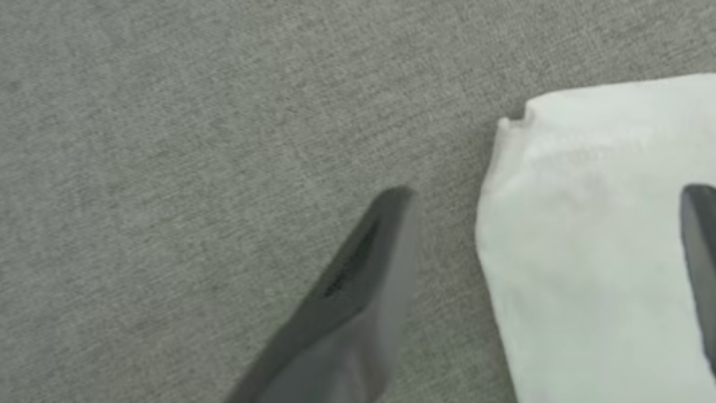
* **the point at (621, 8) distance to camera (centimetres):** 15.6
* **the point at (593, 118) distance to camera (centimetres):** 15.3
* **the point at (709, 257) distance to camera (centimetres):** 8.0
